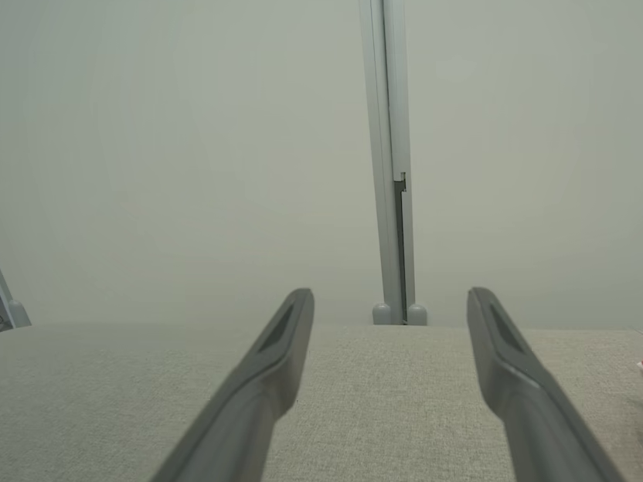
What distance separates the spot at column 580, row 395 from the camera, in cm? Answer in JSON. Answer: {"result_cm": 26.6}
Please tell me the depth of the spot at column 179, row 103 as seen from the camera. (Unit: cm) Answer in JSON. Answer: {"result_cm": 77.2}
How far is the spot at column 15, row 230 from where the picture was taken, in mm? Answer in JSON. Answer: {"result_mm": 980}
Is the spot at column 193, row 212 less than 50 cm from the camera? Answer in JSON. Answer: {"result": false}
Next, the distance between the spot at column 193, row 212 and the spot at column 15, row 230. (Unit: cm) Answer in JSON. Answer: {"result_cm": 47.3}
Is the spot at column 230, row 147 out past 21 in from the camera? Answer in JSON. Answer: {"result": true}
